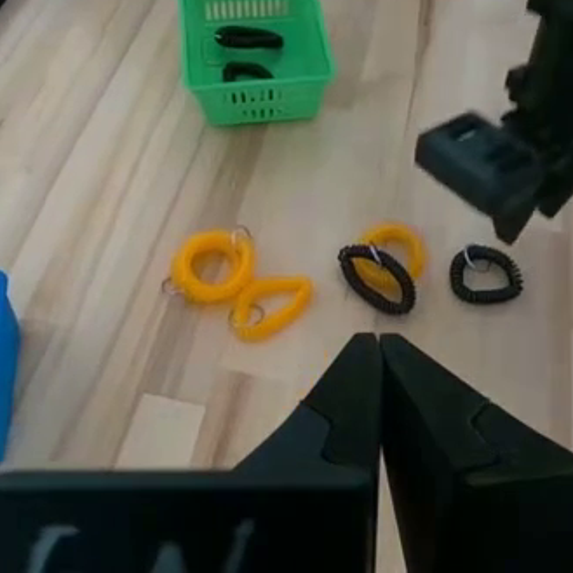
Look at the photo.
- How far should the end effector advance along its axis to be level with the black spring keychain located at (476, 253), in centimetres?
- I'd say 29.7 cm.
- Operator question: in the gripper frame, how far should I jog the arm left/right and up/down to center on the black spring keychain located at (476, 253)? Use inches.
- You'd move 3.8 in right and 3.1 in down.
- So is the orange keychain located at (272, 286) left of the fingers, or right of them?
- The orange keychain located at (272, 286)? left.
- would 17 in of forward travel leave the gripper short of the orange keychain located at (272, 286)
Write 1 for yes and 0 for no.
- 0
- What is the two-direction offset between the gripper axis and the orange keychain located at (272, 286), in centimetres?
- The gripper should go 5.0 cm left and 9.2 cm down.
